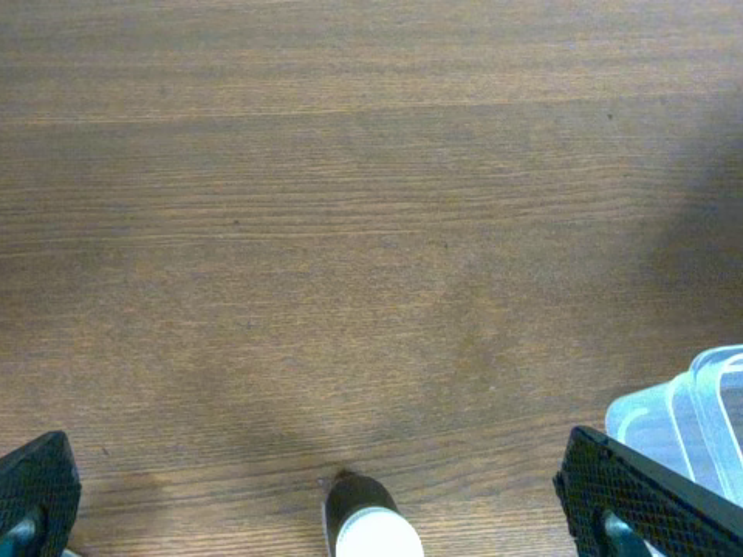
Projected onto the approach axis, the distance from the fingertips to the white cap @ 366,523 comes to 5.1 centimetres.
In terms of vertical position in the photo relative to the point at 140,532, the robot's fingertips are further up.
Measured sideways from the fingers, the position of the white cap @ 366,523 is 1.6 centimetres to the right.
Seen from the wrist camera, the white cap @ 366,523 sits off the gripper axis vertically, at 8.4 centimetres down.
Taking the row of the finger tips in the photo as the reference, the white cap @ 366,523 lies below it.
